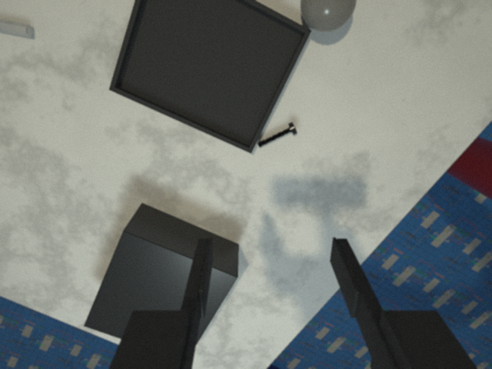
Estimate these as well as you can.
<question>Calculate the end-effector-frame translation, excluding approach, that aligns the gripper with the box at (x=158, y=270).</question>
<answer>8.7cm left; 10.8cm down</answer>
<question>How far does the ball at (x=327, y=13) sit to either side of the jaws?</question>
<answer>4.5cm right</answer>
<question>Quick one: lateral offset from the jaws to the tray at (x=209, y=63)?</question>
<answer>4.1cm left</answer>
